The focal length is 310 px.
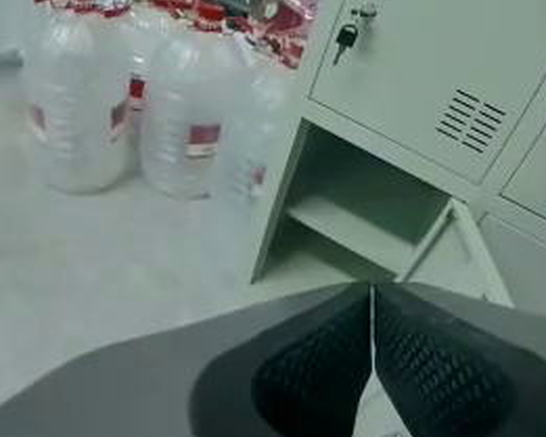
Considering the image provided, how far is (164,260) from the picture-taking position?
33.13 inches

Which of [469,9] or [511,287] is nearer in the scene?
[469,9]

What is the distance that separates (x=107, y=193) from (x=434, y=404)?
1.00 meters

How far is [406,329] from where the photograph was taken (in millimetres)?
93

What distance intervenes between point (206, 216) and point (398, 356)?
2.878 ft

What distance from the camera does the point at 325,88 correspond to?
15.76 inches

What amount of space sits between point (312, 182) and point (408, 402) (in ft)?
2.02

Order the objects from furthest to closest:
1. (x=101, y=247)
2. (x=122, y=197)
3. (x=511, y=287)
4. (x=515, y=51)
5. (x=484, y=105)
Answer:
(x=122, y=197) > (x=101, y=247) > (x=511, y=287) > (x=484, y=105) > (x=515, y=51)

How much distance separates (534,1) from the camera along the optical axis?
0.20 meters

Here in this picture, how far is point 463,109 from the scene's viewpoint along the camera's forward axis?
314 mm

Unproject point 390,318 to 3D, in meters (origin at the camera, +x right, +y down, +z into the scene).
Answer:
(0.037, 0.035, 0.102)

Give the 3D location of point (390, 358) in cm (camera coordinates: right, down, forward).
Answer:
(3.7, 5.0, 10.5)

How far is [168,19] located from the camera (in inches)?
29.00

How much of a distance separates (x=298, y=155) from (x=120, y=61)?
1.874 feet

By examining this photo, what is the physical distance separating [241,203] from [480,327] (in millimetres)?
803

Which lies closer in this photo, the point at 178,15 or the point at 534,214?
the point at 534,214

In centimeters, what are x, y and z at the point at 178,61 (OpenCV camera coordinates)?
(-24.5, -36.3, 72.2)

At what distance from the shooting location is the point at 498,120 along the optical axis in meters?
0.30

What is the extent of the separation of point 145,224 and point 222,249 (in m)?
0.22

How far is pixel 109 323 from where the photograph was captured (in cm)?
72.0

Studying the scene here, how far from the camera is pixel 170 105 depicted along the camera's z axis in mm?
786

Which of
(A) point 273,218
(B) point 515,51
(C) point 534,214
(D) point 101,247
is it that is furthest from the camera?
(D) point 101,247

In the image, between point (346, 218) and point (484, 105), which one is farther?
point (346, 218)
